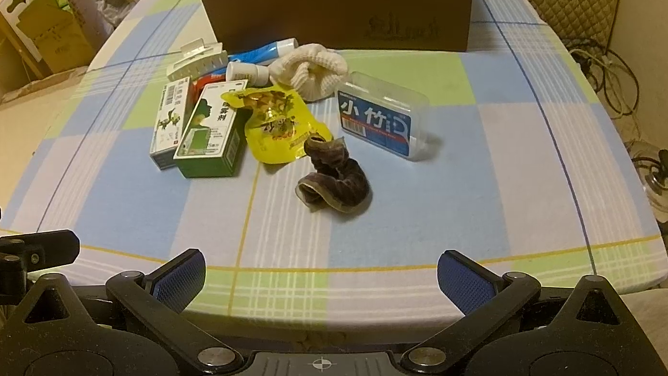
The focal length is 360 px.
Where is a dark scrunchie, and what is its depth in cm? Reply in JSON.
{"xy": [334, 178], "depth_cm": 28.3}
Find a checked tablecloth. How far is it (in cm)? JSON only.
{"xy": [490, 170], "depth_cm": 30.2}
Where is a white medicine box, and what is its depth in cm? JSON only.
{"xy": [171, 118], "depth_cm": 38.0}
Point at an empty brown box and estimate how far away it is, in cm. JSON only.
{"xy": [336, 11], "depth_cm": 40.5}
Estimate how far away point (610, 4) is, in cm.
68.7
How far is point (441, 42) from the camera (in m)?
0.41
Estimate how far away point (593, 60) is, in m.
0.78
